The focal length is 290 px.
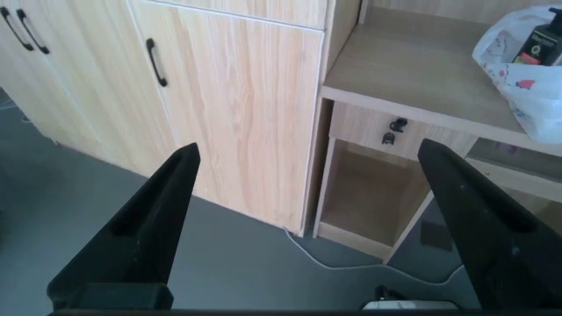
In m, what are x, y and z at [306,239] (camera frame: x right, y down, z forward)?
(0.100, 0.277, 1.096)

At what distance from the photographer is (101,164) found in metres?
1.28

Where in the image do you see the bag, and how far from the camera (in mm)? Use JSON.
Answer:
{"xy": [519, 79], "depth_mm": 495}

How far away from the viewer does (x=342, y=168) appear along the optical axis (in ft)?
3.76

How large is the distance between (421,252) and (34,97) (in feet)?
4.97

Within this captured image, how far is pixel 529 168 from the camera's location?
0.58 meters

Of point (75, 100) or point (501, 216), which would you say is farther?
point (75, 100)

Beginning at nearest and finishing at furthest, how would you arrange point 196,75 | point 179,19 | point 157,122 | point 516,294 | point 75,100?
point 516,294 < point 179,19 < point 196,75 < point 157,122 < point 75,100

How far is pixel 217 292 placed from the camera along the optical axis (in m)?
0.97

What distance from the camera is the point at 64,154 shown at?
1.32m

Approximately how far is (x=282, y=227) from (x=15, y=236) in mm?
989

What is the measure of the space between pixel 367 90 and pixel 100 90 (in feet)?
2.55

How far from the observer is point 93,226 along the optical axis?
1099 mm

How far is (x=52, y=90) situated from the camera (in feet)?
3.18

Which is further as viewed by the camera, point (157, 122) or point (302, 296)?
point (302, 296)

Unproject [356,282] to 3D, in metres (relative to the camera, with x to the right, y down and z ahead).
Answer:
(0.261, 0.401, 1.002)

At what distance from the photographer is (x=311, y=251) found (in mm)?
1068

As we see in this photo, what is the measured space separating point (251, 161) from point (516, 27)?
0.69m
